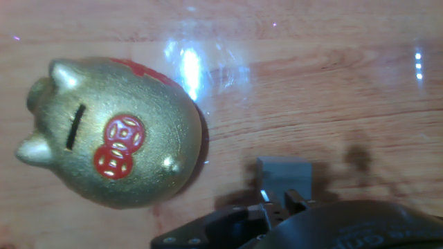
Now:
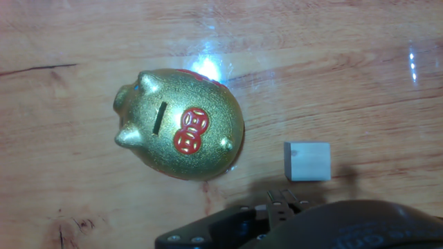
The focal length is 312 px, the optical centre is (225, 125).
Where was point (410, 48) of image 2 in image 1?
[416, 46]
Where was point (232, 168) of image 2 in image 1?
[191, 186]
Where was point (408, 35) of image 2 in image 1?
[418, 31]
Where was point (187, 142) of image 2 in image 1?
[113, 162]
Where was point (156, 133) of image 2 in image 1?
[69, 149]
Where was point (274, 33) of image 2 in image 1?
[251, 19]
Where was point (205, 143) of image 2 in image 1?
[139, 165]
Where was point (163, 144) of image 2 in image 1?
[79, 164]
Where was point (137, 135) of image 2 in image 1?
[45, 150]
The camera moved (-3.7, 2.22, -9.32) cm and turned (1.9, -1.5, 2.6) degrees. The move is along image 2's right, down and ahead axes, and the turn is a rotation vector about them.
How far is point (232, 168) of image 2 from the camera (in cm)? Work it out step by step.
Match in image 1: (191, 186)
Lens distortion: small
Corrected for the turn = (191, 186) rotated by (-1.9, 1.5, -2.6) degrees = (202, 198)
Parallax in x = 202 - 232 = -30 px
Pixels from centre = 202 - 225 = -23 px
Depth = (focal length * move right - pixels from centre * move ahead) / parallax = (312 * (-3.7) - (-23) * (-9.32)) / (-30) = (-1154.4 - 214.36) / (-30) = -1368.76 / (-30) = 45.6 cm
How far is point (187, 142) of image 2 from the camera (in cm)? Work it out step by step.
Match in image 1: (113, 162)
Lens distortion: small
Corrected for the turn = (113, 162) rotated by (-1.9, 1.5, -2.6) degrees = (124, 177)
Parallax in x = 124 - 187 = -63 px
Pixels from centre = 124 - 225 = -101 px
Depth = (focal length * move right - pixels from centre * move ahead) / parallax = (312 * (-3.7) - (-101) * (-9.32)) / (-63) = (-1154.4 - 941.32) / (-63) = -2095.72 / (-63) = 33.3 cm
